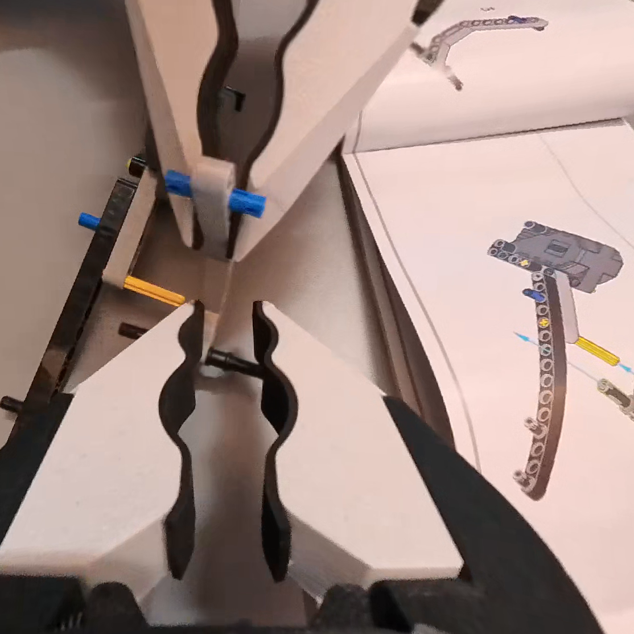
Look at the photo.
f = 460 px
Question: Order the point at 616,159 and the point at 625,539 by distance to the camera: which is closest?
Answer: the point at 625,539

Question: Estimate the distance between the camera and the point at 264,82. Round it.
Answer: ~22 centimetres

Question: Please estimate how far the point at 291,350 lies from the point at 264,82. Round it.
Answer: ~17 centimetres

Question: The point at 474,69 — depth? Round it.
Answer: ~21 centimetres

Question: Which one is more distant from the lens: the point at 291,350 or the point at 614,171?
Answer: the point at 614,171

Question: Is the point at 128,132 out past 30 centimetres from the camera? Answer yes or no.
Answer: no

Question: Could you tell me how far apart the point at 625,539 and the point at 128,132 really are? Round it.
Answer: ~24 centimetres

